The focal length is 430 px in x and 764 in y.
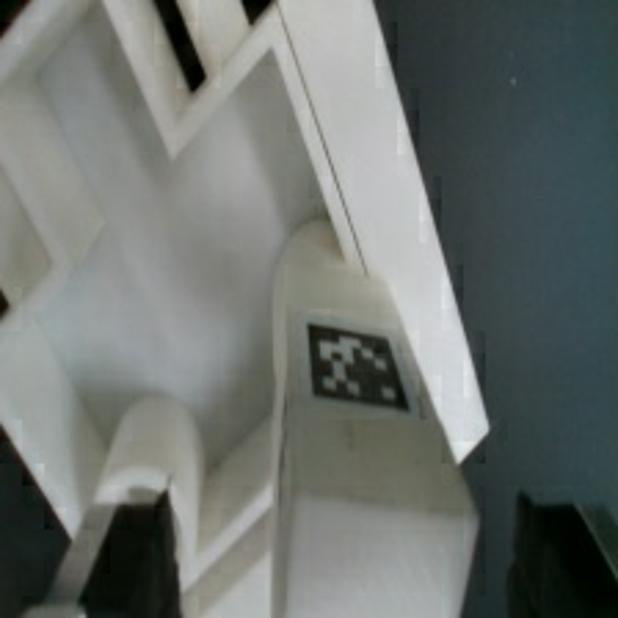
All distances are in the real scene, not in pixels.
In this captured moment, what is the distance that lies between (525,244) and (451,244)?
1.17 inches

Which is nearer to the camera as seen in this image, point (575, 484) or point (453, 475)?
point (453, 475)

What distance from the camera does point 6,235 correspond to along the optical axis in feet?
0.429

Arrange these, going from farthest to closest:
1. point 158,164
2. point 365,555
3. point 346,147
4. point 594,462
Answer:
point 594,462
point 158,164
point 346,147
point 365,555

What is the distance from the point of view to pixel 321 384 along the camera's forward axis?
90 millimetres

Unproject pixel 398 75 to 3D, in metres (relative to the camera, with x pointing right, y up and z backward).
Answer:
(0.029, 0.043, -0.147)

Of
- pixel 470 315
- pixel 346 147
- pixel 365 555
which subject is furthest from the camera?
pixel 470 315

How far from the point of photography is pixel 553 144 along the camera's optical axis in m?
0.159

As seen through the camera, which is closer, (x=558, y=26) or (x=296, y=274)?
(x=296, y=274)

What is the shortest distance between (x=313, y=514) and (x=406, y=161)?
0.073 m

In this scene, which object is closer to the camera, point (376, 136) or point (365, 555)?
point (365, 555)

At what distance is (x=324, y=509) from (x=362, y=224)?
0.066m

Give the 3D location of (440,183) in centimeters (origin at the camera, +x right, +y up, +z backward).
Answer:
(4.5, 2.4, -15.7)

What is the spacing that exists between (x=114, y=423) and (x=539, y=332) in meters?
0.165

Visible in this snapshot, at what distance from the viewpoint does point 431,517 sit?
0.071m

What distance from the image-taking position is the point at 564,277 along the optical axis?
172 mm

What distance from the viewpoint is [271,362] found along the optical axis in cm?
16.2

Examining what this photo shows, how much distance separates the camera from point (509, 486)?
0.626 feet

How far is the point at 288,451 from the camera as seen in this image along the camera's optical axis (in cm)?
7.9

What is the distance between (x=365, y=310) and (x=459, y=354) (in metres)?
0.041

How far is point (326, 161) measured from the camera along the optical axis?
0.121 metres

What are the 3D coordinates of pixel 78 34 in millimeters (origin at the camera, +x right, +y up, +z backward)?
(-70, 45, -130)

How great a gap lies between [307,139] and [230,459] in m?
0.081
